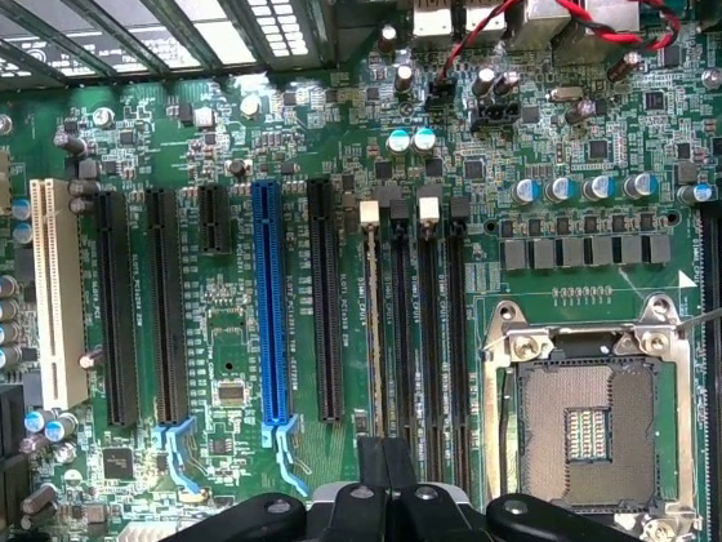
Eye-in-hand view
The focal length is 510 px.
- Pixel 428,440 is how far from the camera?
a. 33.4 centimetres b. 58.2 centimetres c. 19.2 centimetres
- c.
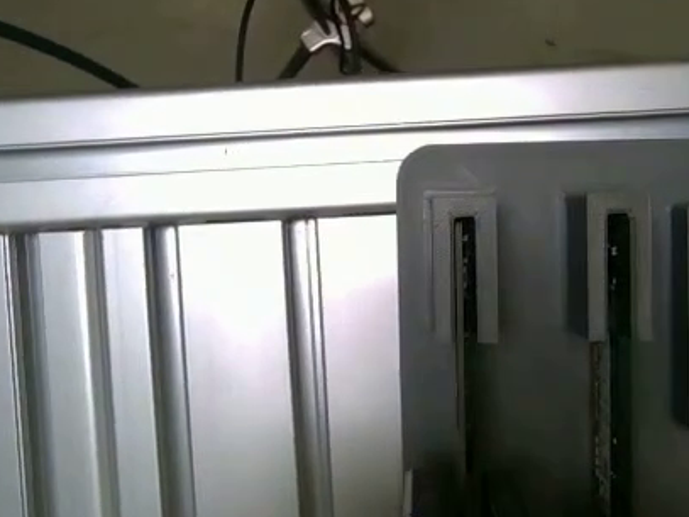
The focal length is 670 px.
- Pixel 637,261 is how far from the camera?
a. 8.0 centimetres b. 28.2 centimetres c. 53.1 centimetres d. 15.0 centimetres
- d.
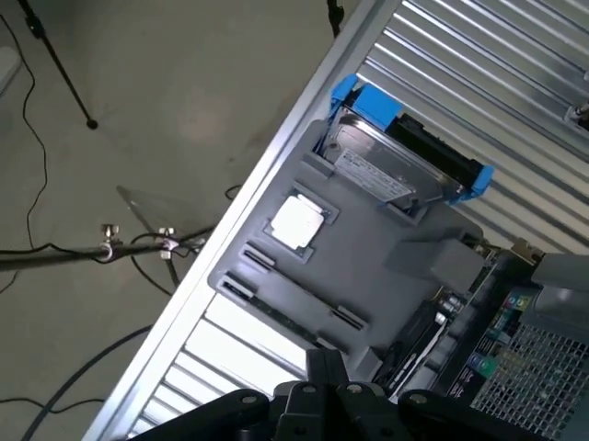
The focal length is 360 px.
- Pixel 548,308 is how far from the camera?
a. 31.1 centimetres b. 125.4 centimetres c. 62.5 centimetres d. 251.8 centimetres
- a.
